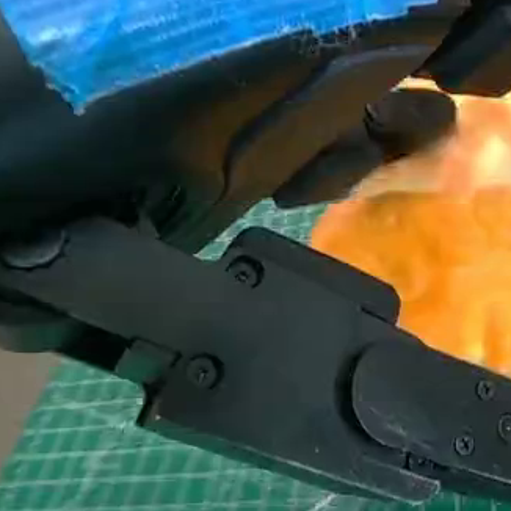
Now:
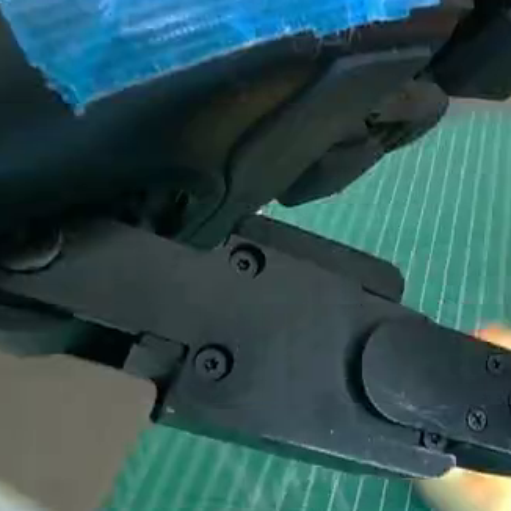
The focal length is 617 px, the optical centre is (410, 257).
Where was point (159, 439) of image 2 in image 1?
hidden
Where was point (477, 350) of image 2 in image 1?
on the gripper
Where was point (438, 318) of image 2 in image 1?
hidden
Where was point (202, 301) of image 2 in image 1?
on the gripper
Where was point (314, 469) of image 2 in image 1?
hidden
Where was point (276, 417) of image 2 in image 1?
on the gripper
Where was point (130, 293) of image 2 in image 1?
on the gripper
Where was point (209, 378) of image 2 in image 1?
on the gripper
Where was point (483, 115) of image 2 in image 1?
out of view
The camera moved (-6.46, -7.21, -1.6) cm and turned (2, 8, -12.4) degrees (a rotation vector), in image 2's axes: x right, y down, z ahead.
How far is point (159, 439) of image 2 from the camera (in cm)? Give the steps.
Match in image 1: hidden, so can't triangulate
Estimated depth: about 24.9 cm
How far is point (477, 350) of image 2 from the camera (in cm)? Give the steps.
Match in image 1: it moves with the camera, so can't triangulate
Estimated depth: about 9.8 cm
